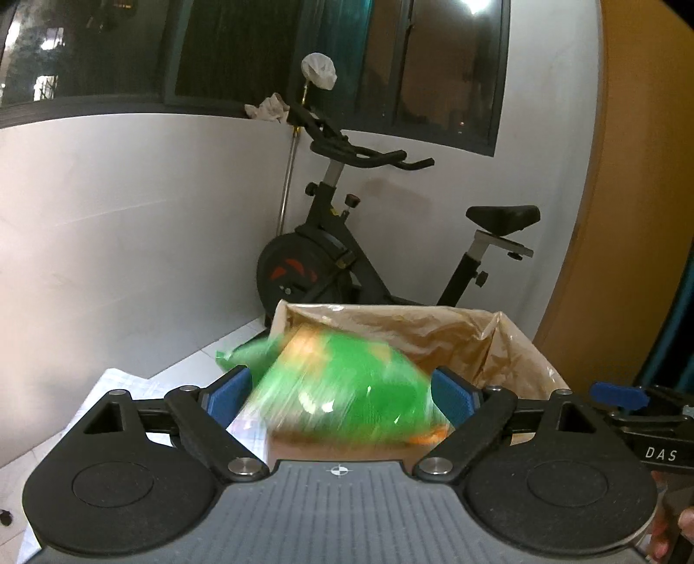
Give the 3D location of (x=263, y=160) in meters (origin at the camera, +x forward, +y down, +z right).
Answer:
(1.340, -0.589, -0.340)

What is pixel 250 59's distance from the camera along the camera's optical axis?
1168 millimetres

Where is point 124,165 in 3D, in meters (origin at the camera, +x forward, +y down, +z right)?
(0.789, -0.394, -0.667)

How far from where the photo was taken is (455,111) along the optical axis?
1.162 meters

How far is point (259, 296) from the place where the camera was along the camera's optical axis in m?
1.595

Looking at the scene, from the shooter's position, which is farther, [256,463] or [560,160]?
[560,160]

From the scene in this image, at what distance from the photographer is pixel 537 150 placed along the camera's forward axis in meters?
0.973

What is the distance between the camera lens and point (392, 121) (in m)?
1.356

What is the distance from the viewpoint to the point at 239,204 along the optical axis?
129.5cm

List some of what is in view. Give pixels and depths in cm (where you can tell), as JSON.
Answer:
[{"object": "green snack bag", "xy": [347, 390]}, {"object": "exercise bike", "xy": [329, 269], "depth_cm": 121.1}]

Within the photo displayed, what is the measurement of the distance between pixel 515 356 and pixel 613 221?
0.447m

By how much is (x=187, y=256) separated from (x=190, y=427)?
3.961 feet

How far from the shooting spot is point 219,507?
0.046 meters

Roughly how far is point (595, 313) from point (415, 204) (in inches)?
34.51

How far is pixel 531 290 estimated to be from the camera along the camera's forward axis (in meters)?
1.130

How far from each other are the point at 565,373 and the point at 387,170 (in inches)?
40.90

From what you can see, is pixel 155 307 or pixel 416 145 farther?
pixel 416 145

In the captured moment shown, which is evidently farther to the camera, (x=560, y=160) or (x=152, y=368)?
(x=152, y=368)
